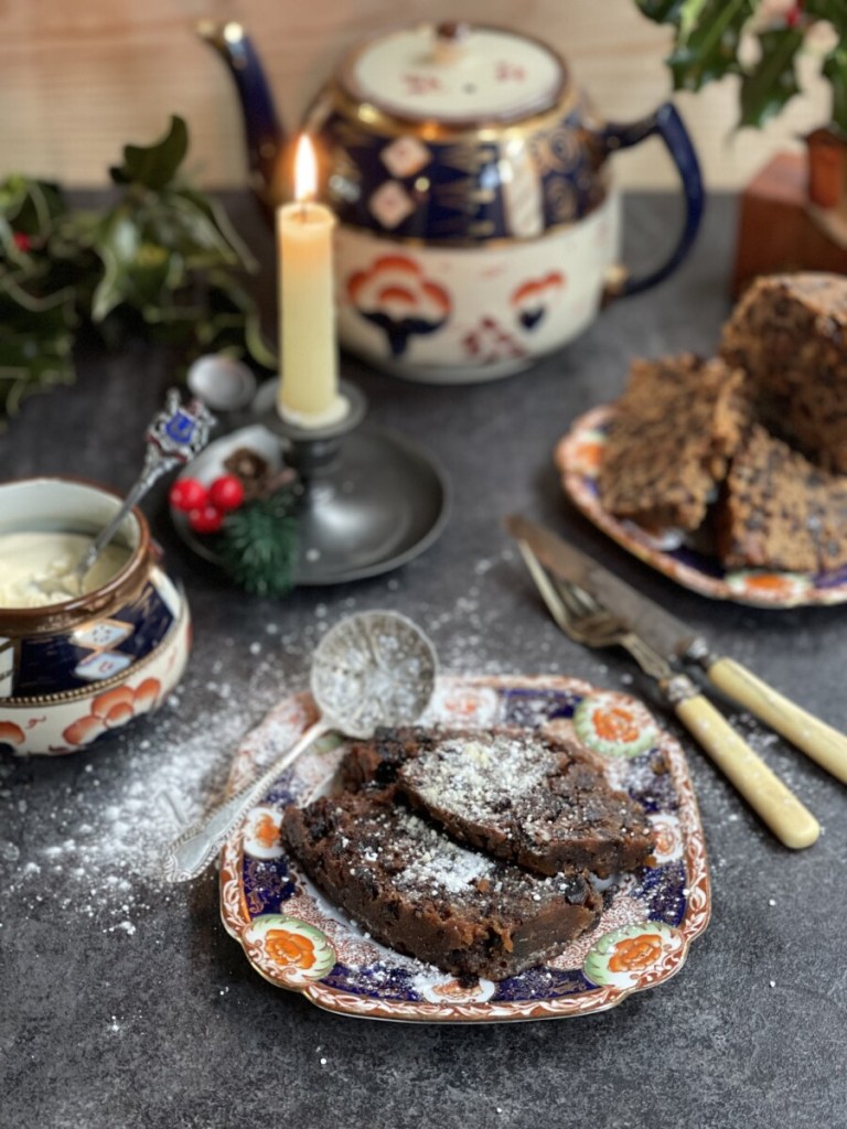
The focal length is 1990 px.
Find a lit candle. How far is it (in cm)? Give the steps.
Pixel: (307, 303)
Opposite edges: (301, 137), (311, 426)
Span in the image = √((311 - 301)² + (426 - 137)²) = 289 px
Actual span ≈ 11.8 cm
Distance = focal length × actual span / span in the image = 1990 × 11.8 / 289 = 81.3 cm
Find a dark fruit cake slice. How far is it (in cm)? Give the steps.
Pixel: (436, 889)
Opposite edges: (282, 826), (567, 941)
Span in the image = √((567 - 282)² + (941 - 826)²) = 307 px
Actual span ≈ 10.5 cm
Distance = focal length × actual span / span in the image = 1990 × 10.5 / 307 = 68.1 cm
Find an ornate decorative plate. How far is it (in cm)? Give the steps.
Pixel: (414, 985)
Opposite edges: (224, 900), (701, 842)
Span in the image = √((701 - 224)² + (900 - 842)²) = 481 px
Actual span ≈ 16.9 cm
Distance = focal length × actual span / span in the image = 1990 × 16.9 / 481 = 69.9 cm
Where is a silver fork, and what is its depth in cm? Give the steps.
Pixel: (681, 701)
Opposite edges: (518, 546), (814, 839)
Span in the image = √((814 - 518)² + (839 - 546)²) = 416 px
Actual span ≈ 16.3 cm
Distance = focal length × actual span / span in the image = 1990 × 16.3 / 416 = 78.0 cm
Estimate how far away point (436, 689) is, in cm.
77.7
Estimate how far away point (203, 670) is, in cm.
80.9
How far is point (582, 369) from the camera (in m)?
0.99
